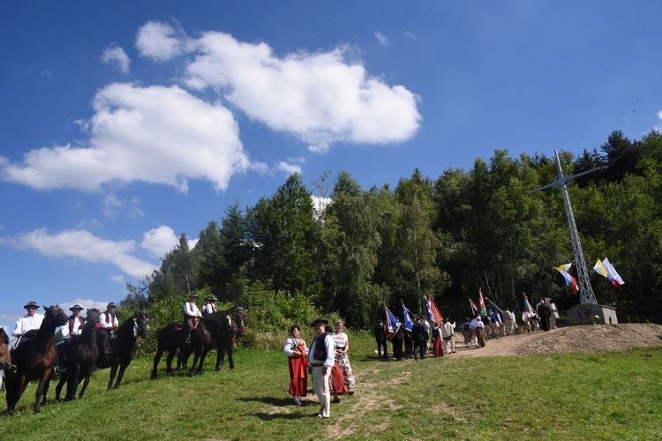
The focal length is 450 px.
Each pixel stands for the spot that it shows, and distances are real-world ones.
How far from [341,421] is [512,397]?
177 inches

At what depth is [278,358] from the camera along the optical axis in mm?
20891

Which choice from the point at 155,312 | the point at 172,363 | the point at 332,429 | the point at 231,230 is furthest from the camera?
the point at 231,230

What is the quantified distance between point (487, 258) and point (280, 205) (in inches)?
788

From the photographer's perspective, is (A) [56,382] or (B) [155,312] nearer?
(A) [56,382]

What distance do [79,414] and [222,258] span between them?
35179 millimetres

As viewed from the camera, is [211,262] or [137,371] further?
[211,262]

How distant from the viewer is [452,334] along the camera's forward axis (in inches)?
916

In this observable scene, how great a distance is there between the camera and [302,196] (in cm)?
4253

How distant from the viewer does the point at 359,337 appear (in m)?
32.0

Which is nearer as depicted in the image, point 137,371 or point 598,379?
point 598,379

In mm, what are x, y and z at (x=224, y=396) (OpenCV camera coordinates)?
(-2927, 4846, 12344)

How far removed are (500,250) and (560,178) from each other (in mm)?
12925

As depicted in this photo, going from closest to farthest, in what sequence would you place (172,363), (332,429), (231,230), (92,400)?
(332,429) < (92,400) < (172,363) < (231,230)

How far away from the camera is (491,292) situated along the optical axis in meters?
43.5

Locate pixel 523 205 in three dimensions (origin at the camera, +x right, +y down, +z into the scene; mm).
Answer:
(16352, -1235, 38031)

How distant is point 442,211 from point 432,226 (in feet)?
6.08

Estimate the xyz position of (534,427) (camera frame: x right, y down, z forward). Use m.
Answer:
(4.14, 4.21, 9.13)

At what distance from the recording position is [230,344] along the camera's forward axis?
17.1 meters

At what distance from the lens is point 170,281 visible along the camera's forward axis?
57469mm

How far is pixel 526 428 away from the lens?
9.12 metres

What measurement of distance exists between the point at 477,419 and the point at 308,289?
89.4 feet

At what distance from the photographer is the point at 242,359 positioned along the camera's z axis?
20.1 meters
